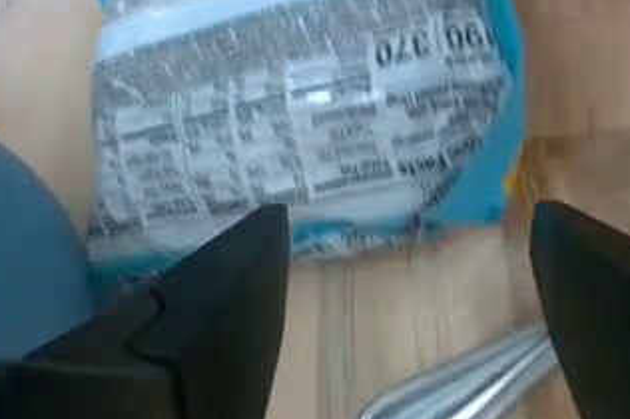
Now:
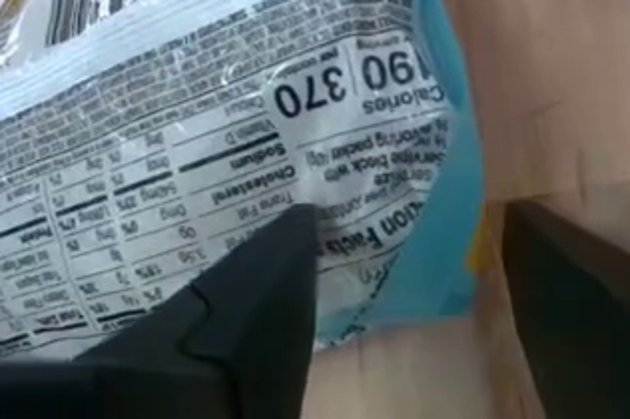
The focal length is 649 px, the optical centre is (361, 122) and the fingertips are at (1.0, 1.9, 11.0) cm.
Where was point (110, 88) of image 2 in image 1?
[243, 29]
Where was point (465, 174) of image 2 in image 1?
[512, 120]
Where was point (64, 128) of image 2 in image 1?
[197, 56]
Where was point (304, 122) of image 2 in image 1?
[393, 69]
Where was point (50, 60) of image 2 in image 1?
[188, 4]
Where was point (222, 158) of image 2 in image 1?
[327, 89]
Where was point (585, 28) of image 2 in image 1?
[601, 16]
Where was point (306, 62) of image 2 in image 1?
[401, 25]
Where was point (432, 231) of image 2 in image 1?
[482, 160]
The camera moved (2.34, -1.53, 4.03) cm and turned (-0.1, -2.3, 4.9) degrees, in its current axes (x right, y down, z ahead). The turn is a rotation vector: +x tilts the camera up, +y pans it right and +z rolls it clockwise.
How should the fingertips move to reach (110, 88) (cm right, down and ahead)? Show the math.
Match in image 1: (243, 29)
Lens distortion: small
Corrected for the turn = (243, 29) rotated by (0.1, 2.3, -4.9) degrees = (262, 38)
Parallax in x = 262 − 110 = 152 px
Pixels from centre = 262 − 361 = -99 px
Depth = (focal length × move right − pixels from centre × move ahead) ÷ parallax = (649 × 2.34 − (-99) × 4.03) ÷ 152 = (1518.66 − (-398.97)) ÷ 152 = 1917.63 ÷ 152 = 12.6 cm
Right of the camera = (x − centre x) × depth ÷ focal length = (110 − 361) × 12.6 ÷ 649 = -4.9 cm
Down from the camera = (y − centre y) × depth ÷ focal length = (88 − 122) × 12.6 ÷ 649 = -0.7 cm
Offset = (right, down, depth) − fingertips = (-4.9, -0.7, 12.6) − (1.0, 1.9, 11.0) = (-5.9, -2.6, 1.6) cm
Between the fingers? no
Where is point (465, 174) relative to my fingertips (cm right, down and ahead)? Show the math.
Match in image 1: (512, 120)
Lens distortion: small
Corrected for the turn = (512, 120) rotated by (0.1, 2.3, -4.9) degrees = (539, 105)
Parallax in x = 539 − 465 = 74 px
Pixels from centre = 539 − 361 = 178 px
Depth = (focal length × move right − pixels from centre × move ahead) ÷ parallax = (649 × 2.34 − 178 × 4.03) ÷ 74 = (1518.66 − 717.34) ÷ 74 = 801.32 ÷ 74 = 10.8 cm
Right of the camera = (x − centre x) × depth ÷ focal length = (465 − 361) × 10.8 ÷ 649 = 1.7 cm
Down from the camera = (y − centre y) × depth ÷ focal length = (174 − 122) × 10.8 ÷ 649 = 0.9 cm
Offset = (right, down, depth) − fingertips = (1.7, 0.9, 10.8) − (1.0, 1.9, 11.0) = (0.7, -1.0, -0.2) cm
Between the fingers? yes
